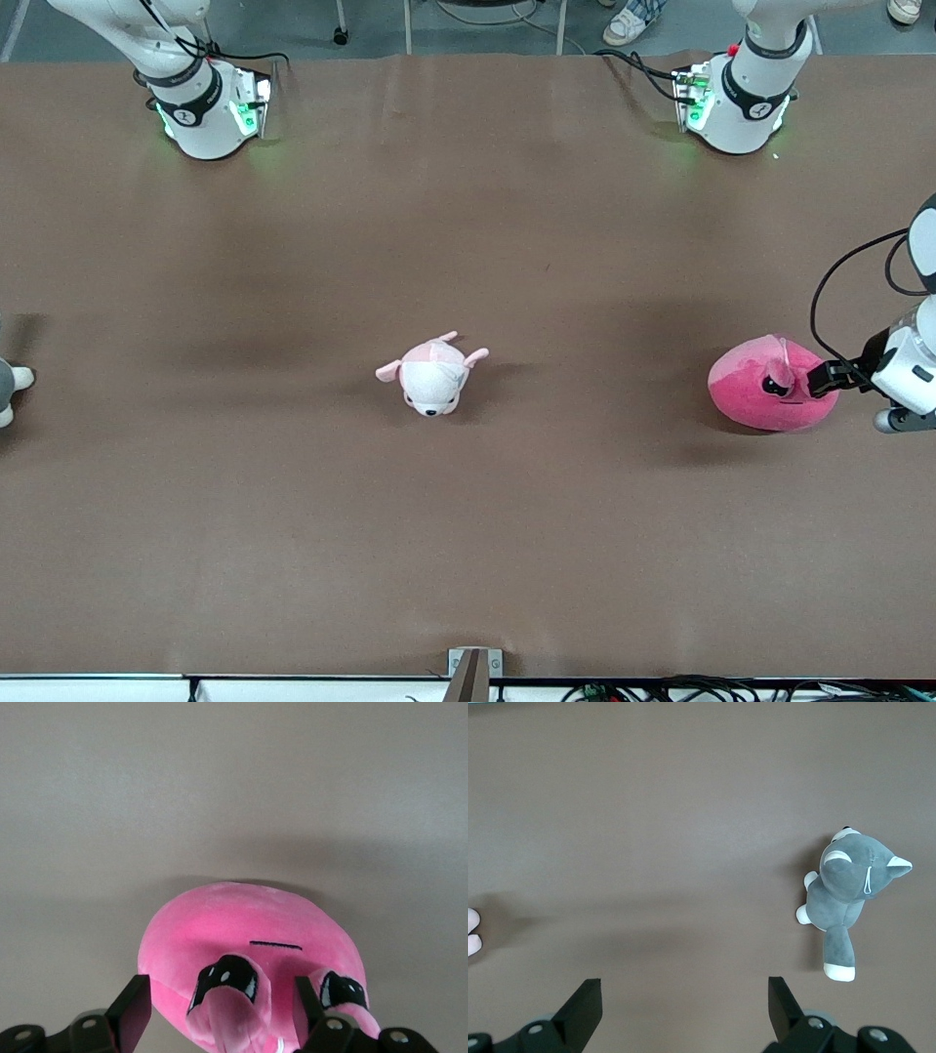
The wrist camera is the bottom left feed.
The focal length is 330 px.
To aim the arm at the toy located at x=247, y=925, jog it 1 centimeter to the right and 3 centimeters up.
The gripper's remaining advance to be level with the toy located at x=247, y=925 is 5 centimeters.
